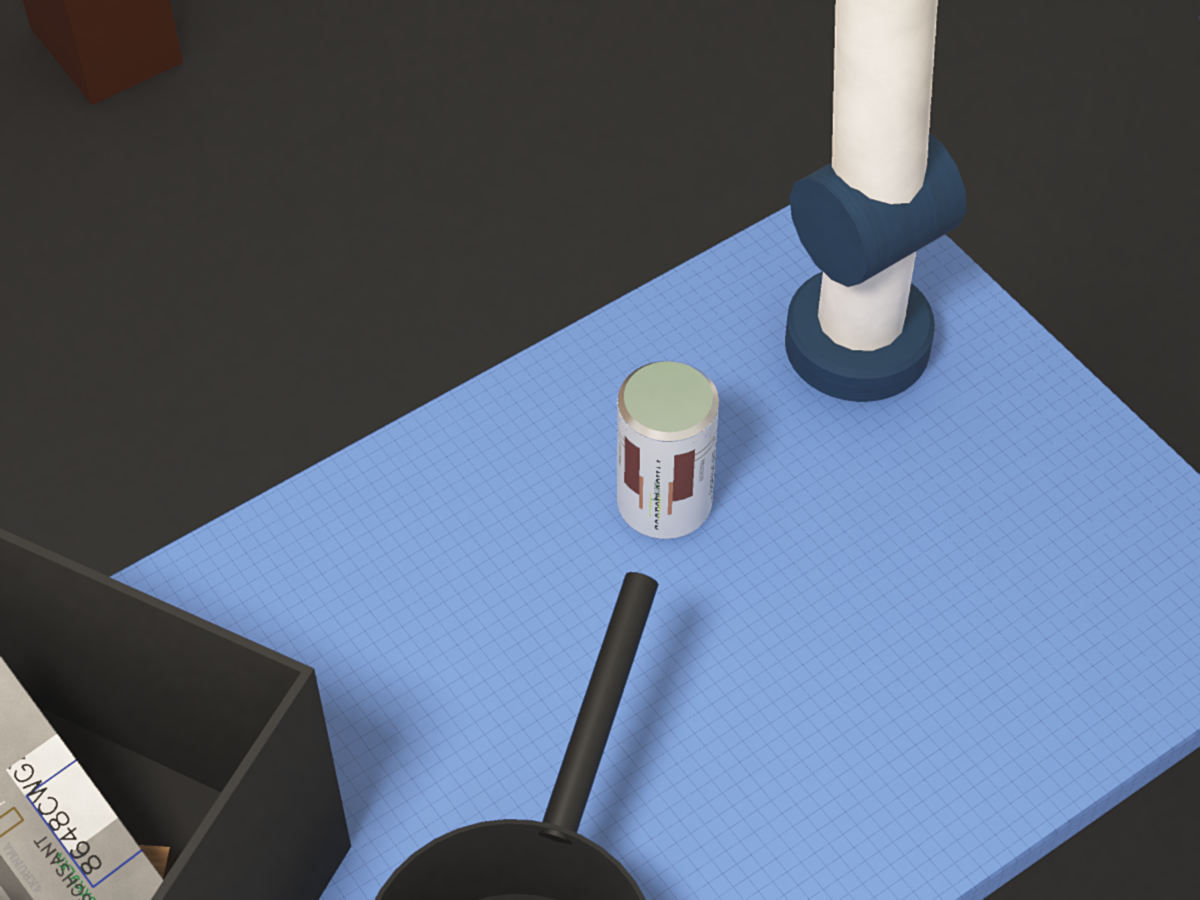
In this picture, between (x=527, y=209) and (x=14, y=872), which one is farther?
(x=527, y=209)

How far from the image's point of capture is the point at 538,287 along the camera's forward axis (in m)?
2.856

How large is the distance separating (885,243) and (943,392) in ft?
0.582

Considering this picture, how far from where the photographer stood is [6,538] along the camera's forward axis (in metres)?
1.283

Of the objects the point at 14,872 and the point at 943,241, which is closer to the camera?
the point at 14,872

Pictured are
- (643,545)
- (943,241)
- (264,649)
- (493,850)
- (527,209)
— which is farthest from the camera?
(527,209)

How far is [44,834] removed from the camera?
1.281m

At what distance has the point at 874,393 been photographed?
1603 mm

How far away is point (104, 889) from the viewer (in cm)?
128.7

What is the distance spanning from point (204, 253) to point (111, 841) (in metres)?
1.678

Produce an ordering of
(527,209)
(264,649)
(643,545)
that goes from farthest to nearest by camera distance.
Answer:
(527,209), (643,545), (264,649)

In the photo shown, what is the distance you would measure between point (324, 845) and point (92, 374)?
1524 millimetres

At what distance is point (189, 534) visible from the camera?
1.549m

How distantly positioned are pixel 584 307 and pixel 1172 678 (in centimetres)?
145.1

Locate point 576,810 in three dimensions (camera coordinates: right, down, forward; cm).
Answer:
(-1.4, 21.2, 132.1)

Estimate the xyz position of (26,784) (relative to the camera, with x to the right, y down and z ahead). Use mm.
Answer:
(-328, 191, 1286)

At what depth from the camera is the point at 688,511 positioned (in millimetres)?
1520

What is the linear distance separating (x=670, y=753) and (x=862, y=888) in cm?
15.0

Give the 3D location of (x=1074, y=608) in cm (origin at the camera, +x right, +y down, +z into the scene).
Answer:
(31.9, 10.7, 151.2)

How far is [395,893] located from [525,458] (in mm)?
382

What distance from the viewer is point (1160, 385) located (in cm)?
276.1

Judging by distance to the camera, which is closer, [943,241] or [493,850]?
[493,850]

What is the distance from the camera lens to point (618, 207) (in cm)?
293.5
